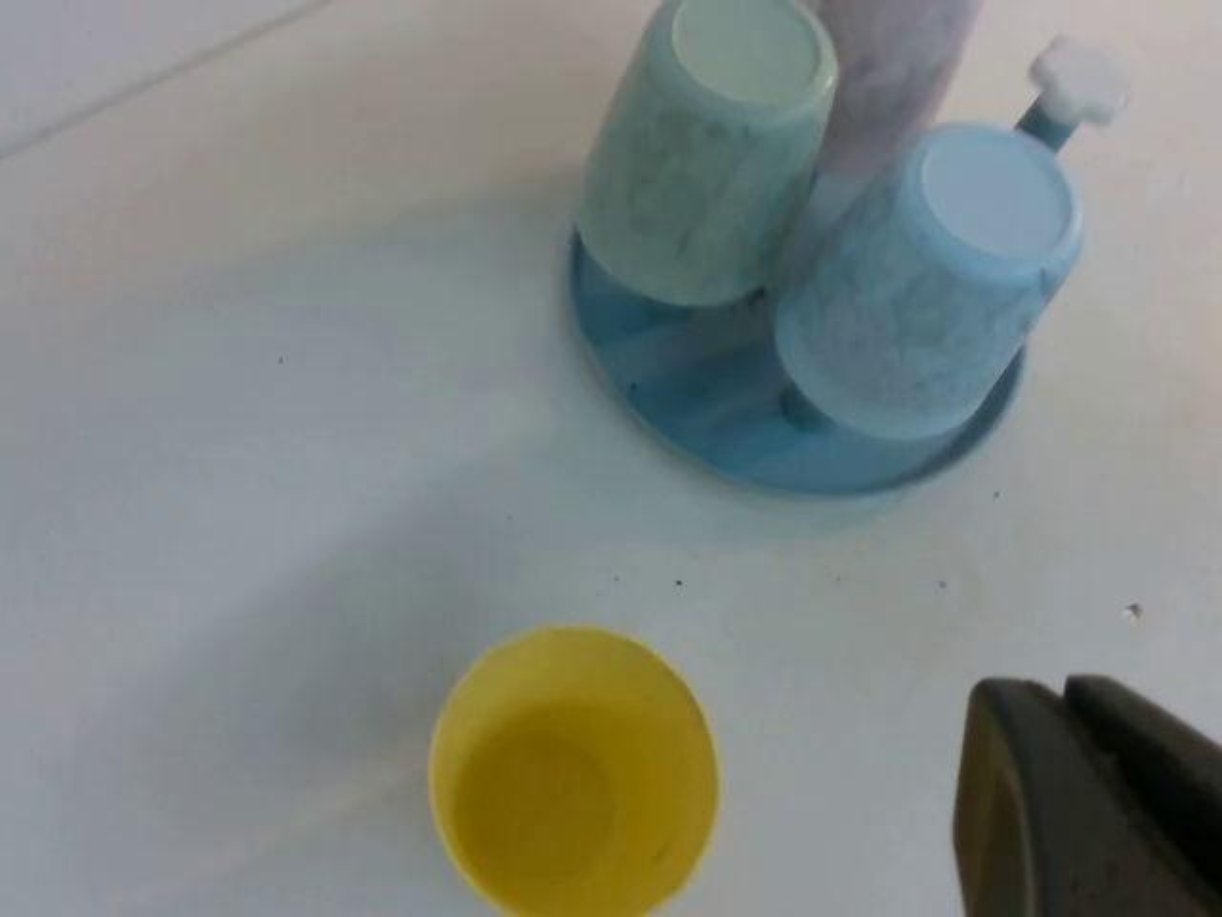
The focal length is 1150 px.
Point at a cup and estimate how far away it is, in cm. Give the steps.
Location: (707, 148)
Opposite edges: (612, 105), (811, 183)
Size in the image = √((811 - 612)² + (183 - 105)²) = 214 px
Physical size ≈ 7.4 cm
Distance = focal length × physical size / size in the image = 1150 × 7.4 / 214 = 39.8 cm
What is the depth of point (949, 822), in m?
0.406
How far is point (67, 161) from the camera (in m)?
0.488
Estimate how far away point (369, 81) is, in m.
0.517
